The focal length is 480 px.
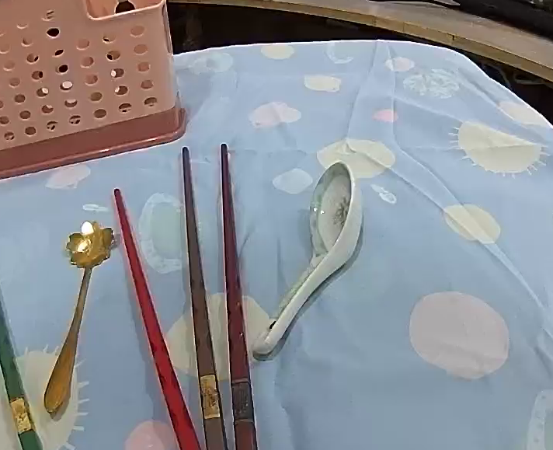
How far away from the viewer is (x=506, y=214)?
10.36 inches

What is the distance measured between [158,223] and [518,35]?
632mm

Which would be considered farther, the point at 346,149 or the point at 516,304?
the point at 346,149

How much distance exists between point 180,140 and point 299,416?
0.248 meters

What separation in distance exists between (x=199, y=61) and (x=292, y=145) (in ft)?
0.693

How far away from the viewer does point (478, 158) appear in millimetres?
312

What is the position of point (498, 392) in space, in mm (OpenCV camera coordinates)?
(90, 62, 170)

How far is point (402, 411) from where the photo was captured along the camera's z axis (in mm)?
167

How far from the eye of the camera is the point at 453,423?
0.160 meters

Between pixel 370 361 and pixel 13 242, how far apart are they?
0.226 m

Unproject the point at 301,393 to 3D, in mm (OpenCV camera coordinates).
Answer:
(10, 64, 177)

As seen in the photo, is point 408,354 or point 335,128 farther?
point 335,128

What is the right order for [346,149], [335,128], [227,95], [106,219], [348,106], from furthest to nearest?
1. [227,95]
2. [348,106]
3. [335,128]
4. [346,149]
5. [106,219]

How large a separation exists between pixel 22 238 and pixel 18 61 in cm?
13.3

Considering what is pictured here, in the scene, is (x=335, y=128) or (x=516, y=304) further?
(x=335, y=128)

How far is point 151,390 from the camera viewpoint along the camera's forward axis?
18.2cm

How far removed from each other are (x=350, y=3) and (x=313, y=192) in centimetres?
56.1

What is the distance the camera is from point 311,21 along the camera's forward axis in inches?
30.29

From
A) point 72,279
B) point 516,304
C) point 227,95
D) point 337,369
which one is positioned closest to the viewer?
point 337,369

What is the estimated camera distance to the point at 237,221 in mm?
268

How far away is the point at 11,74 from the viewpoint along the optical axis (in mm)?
302

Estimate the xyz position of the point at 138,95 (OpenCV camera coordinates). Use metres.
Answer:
(-0.098, -0.098, 0.337)

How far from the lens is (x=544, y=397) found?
0.165 metres
